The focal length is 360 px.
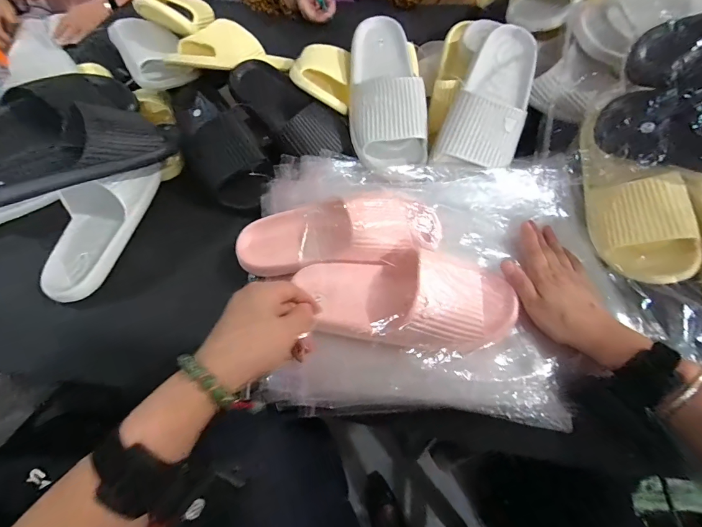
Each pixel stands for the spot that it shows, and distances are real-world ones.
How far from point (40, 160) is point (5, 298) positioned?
0.32 metres

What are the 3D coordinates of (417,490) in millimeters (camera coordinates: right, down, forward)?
(179, 605, 992)

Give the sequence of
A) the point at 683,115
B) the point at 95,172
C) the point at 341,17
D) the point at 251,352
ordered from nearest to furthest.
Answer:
1. the point at 251,352
2. the point at 683,115
3. the point at 95,172
4. the point at 341,17

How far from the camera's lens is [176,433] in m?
0.25

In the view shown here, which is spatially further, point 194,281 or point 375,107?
point 194,281

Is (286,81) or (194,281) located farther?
(194,281)

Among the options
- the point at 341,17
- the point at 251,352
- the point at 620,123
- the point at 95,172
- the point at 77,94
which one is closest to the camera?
the point at 251,352

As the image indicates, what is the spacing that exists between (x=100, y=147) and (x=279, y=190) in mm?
235

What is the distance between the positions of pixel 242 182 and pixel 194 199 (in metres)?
0.13

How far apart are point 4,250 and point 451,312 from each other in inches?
29.98

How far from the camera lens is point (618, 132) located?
1.384 feet

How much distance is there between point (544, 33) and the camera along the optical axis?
1.697 feet

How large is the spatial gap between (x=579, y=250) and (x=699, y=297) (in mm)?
126

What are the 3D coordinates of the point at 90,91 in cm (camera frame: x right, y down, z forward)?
(-40.0, -26.6, 54.6)

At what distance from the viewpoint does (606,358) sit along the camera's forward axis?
0.36 metres

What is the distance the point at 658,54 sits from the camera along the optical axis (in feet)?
1.29

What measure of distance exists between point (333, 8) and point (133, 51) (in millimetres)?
445

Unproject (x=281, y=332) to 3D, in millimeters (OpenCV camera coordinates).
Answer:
(-59, 59, 314)

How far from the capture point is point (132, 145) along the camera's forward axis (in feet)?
1.61

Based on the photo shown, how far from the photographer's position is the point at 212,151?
52.2 cm

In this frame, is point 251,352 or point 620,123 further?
point 620,123

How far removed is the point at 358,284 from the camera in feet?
1.41

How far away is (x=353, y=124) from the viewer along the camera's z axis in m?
0.53
